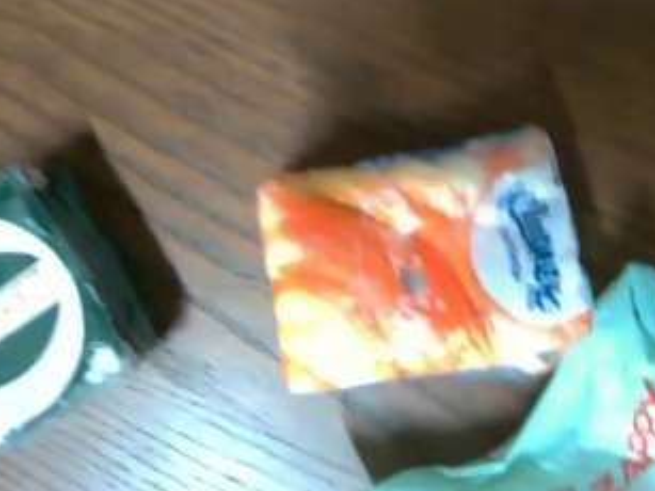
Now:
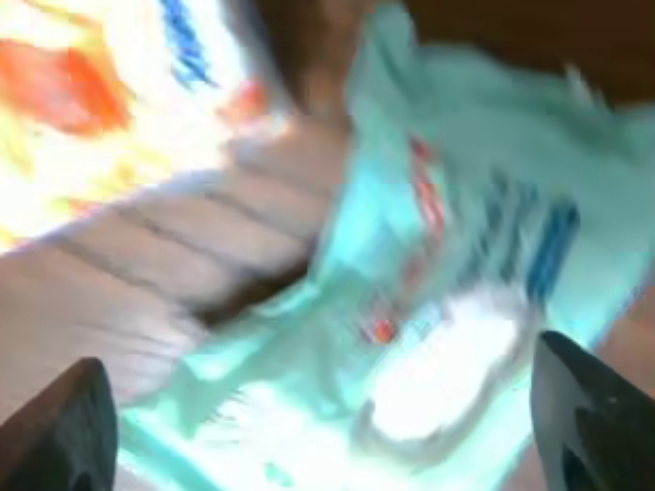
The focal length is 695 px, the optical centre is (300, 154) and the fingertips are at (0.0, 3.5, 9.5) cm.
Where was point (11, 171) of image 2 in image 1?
[355, 332]
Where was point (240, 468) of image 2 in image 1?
out of view
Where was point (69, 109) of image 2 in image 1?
[424, 295]
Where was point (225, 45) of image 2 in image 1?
[572, 274]
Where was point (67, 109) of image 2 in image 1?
[422, 295]
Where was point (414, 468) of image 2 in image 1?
out of view
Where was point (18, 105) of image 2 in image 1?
[381, 281]
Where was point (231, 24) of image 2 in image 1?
[577, 258]
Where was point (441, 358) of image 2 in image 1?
out of view
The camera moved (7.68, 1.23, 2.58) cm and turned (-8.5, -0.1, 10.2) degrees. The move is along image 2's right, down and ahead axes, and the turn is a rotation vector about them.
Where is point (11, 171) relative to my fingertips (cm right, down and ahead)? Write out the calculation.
Same point in image 1: (355, 332)
Lens distortion: small
With the camera's turn undone = (355, 332) rotated by (8.5, 0.1, -10.2) degrees = (376, 214)
Parallax in x = 376 - 11 = 365 px
Pixels from centre = 376 - 300 = 76 px
Depth = (focal length × move right - pixels from centre × move ahead) / parallax = (695 × 7.68 - 76 × 2.58) / 365 = (5337.6 - 196.08) / 365 = 5141.52 / 365 = 14.1 cm
Right of the camera = (x - centre x) × depth / focal length = (11 - 300) × 14.1 / 695 = -5.9 cm
Down from the camera = (y - centre y) × depth / focal length = (171 - 154) × 14.1 / 695 = 0.3 cm
Offset = (right, down, depth) - fingertips = (-5.9, 0.3, 14.1) - (0.0, 3.5, 9.5) = (-5.9, -3.2, 4.6) cm
Would closing now pinch that exact spot? no
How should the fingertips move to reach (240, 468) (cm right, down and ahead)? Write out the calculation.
Same point in image 1: out of view, so can't triangulate
Depth by eye ≈ 14.3 cm
Right of the camera = (x - centre x) × depth / focal length = (240 - 300) × 14.3 / 695 = -1.2 cm
Down from the camera = (y - centre y) × depth / focal length = (468 - 154) × 14.3 / 695 = 6.5 cm
Offset = (right, down, depth) - fingertips = (-1.2, 6.5, 14.3) - (0.0, 3.5, 9.5) = (-1.2, 3.0, 4.8) cm
Would closing now pinch that exact spot? no
